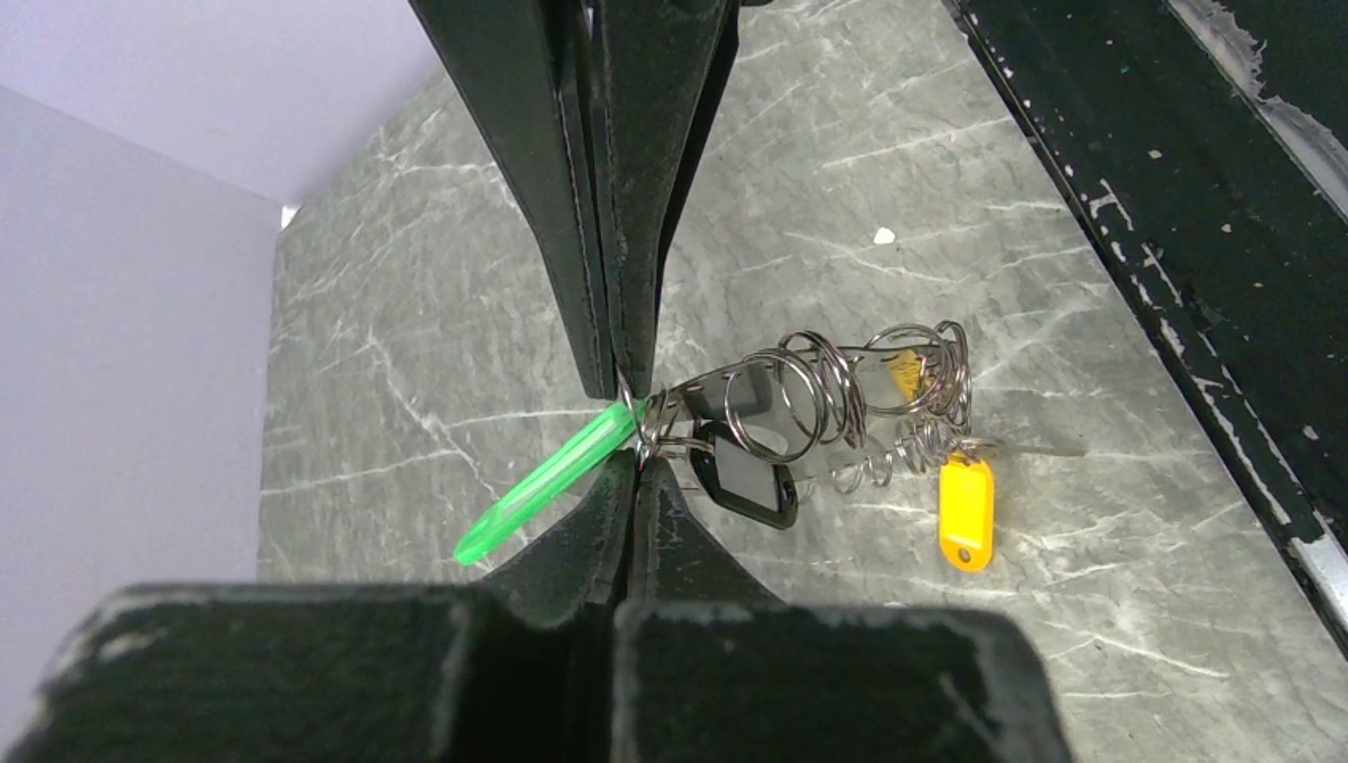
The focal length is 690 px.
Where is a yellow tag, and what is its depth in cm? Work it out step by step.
Location: (967, 477)
Edges: (964, 569), (967, 463)
Apparent span = √((967 - 964)² + (569 - 463)²) = 106 px
Physical span ≈ 4.2 cm
Depth = focal length × physical span / apparent span = 690 × 4.2 / 106 = 27.3 cm
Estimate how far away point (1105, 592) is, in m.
0.246
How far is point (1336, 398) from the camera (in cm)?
22.0
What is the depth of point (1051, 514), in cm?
26.2
